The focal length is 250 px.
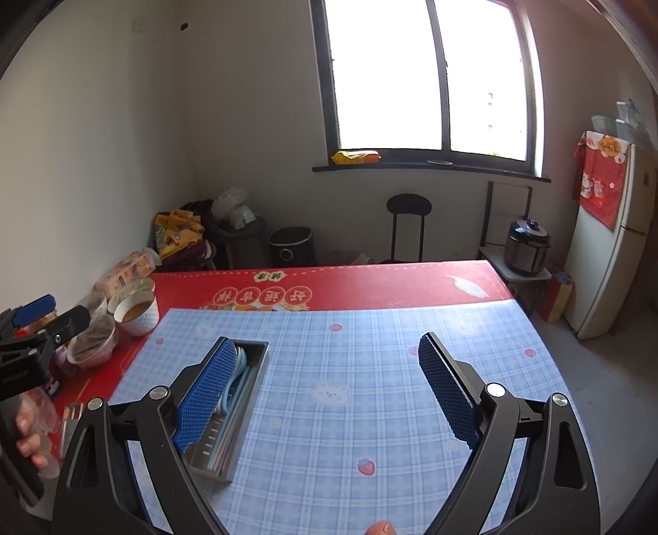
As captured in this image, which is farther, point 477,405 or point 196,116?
point 196,116

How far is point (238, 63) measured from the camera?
987 mm

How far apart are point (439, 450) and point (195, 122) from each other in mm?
1736

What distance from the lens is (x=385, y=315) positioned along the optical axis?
1.850ft

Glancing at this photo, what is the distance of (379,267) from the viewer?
0.743 meters

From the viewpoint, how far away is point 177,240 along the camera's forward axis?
0.978m

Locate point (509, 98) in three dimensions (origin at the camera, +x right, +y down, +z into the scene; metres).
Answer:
(1.200, -1.133, 1.017)

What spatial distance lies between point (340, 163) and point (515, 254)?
1.073m

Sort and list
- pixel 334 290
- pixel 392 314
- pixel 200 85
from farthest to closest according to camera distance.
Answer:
pixel 200 85 > pixel 334 290 > pixel 392 314

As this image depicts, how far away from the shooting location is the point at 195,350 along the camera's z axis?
0.513m

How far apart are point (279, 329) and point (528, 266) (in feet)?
4.215

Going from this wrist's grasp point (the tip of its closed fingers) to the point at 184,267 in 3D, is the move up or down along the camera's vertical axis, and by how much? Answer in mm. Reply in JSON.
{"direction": "up", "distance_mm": 60}

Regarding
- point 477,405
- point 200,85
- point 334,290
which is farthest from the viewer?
point 200,85

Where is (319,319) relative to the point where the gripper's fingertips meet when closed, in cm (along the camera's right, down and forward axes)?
(-1.3, 7.0, 44.7)

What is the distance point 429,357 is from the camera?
3.84 inches

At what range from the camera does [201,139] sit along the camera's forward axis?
1.224m

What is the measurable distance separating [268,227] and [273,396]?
1.191 meters

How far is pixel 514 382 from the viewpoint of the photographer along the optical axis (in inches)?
13.60

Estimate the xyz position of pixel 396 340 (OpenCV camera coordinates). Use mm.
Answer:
(147, 139, 496)

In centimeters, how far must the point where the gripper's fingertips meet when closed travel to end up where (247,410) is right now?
31.6

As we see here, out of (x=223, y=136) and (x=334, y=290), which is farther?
(x=223, y=136)

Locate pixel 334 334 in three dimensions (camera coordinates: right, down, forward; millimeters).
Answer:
(21, 130, 532)

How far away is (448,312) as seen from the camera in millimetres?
541

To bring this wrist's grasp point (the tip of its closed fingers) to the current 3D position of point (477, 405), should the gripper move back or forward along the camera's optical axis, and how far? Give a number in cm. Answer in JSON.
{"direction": "back", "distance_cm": 6.7}

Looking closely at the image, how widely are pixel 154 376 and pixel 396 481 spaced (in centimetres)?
52.2

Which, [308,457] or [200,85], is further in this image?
[200,85]

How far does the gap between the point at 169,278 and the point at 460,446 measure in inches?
38.48
